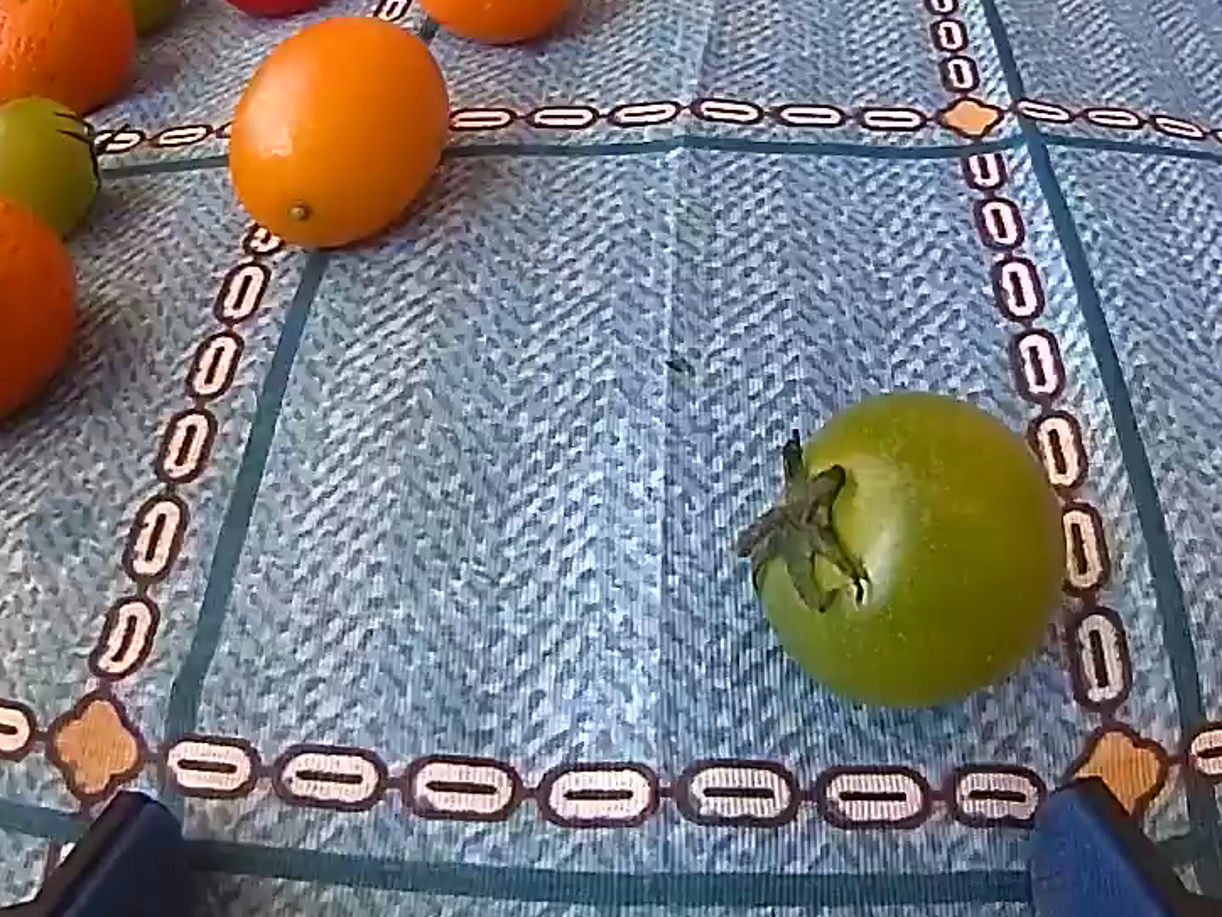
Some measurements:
The image puts the smooth orange fruit at (340, 124) at a depth of 15.1 centimetres.
To grasp the green tomato at (912, 551), the gripper must open about 3.3 centimetres.
The camera depth at the green tomato at (912, 551) is 9.9 centimetres.
